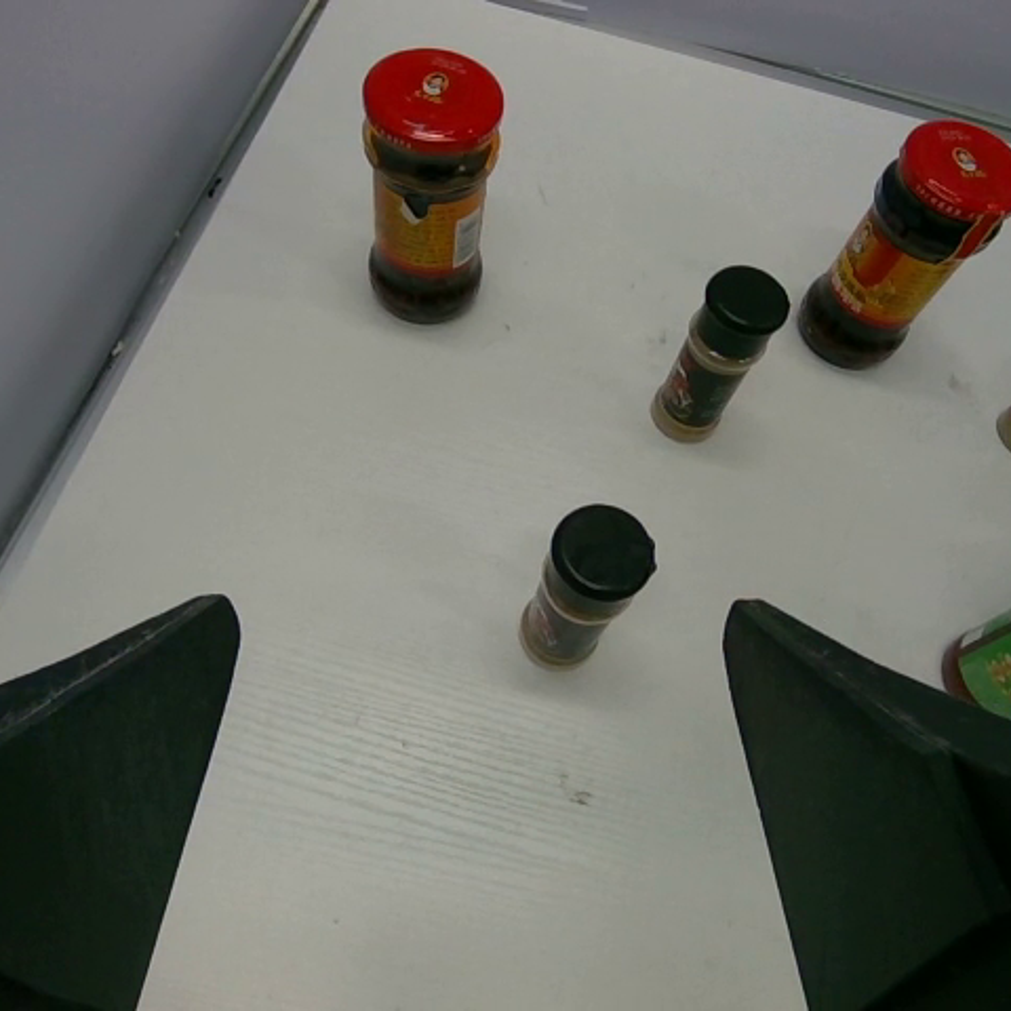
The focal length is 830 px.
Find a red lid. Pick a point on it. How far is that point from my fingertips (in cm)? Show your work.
Where the fingertips would meet: pixel (480, 612), depth ≈ 14.9 cm
Red lid: pixel (432, 100), depth ≈ 37.8 cm
Ahead = object depth - fingertip depth = 37.8 - 14.9 = 22.9 cm
Right of the fingertips ≈ -3.1 cm
Down from the fingertips ≈ -21.0 cm
Total distance = √(ahead² + right² + down²) = √(22.9² + (-3.1)² + (-21.0)²) = 31.2 cm
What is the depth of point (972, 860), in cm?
7.1
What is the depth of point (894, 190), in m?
0.414
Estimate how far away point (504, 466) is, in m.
0.452
